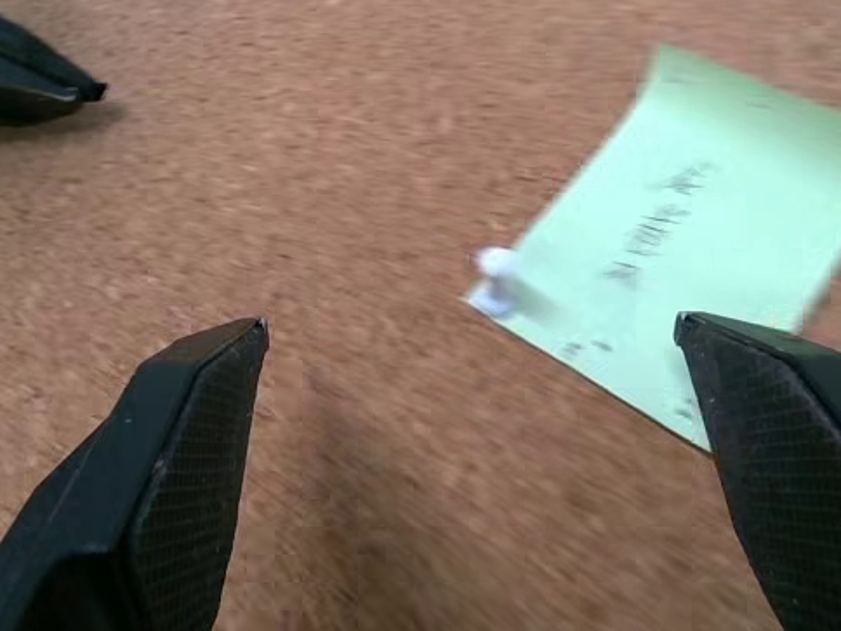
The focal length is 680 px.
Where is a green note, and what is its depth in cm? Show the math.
Pixel: (732, 190)
Endpoints: (595, 155), (810, 305)
Size in pixels = √((810 - 595)² + (305 - 155)²) = 262 px
True size ≈ 5.2 cm
Distance = focal length × true size / size in pixels = 680 × 5.2 / 262 = 13.5 cm
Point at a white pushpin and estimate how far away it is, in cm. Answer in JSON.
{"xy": [496, 263], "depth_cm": 12.2}
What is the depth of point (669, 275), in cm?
12.8
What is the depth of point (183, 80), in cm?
18.1
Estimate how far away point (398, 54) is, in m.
0.176
